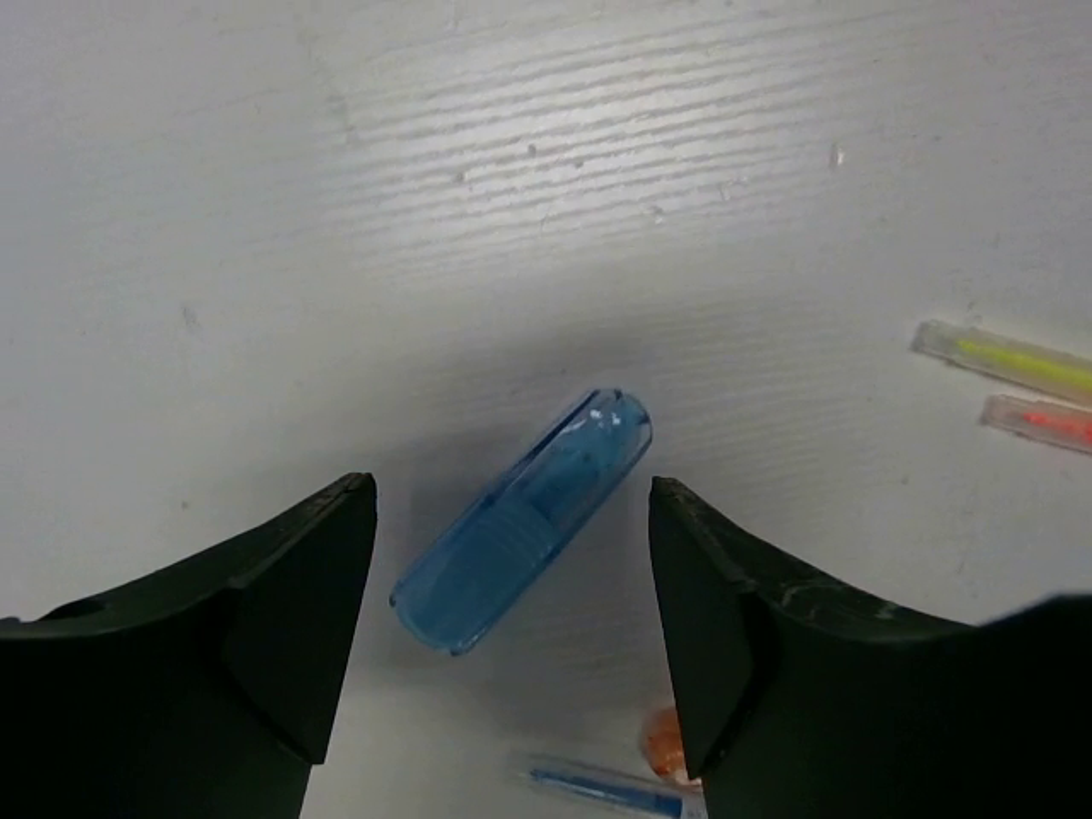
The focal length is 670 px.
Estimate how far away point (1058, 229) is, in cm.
16.2
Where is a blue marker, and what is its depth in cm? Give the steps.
Location: (521, 548)
Opposite edges: (415, 634), (637, 400)
Size in the image = sqrt((637 - 415)^2 + (634 - 400)^2) = 323 px
True size ≈ 8.5 cm
Depth = focal length * true size / size in the image = 670 * 8.5 / 323 = 17.6 cm
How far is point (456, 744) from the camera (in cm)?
19.9
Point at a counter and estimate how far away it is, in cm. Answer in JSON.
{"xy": [512, 169], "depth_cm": 16.4}
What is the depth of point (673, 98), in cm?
15.9
